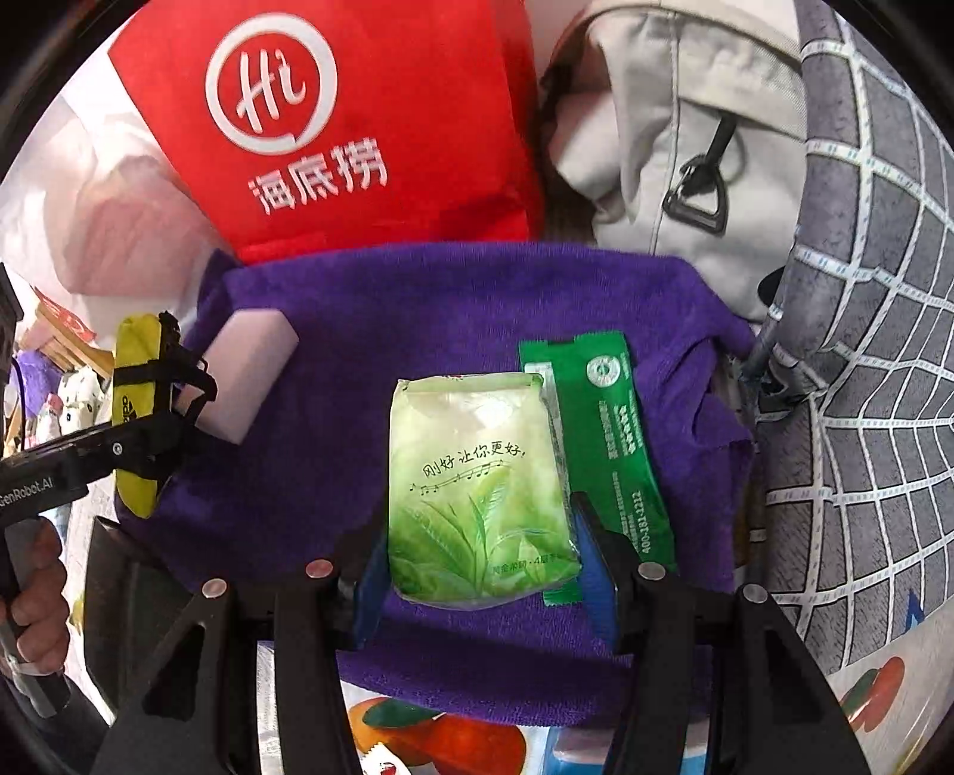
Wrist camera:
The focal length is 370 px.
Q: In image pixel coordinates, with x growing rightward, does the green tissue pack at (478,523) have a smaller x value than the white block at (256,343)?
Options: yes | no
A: no
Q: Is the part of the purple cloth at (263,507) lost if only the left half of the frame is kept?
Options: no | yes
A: no
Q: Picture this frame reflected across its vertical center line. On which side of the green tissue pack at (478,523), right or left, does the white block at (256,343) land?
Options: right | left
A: right
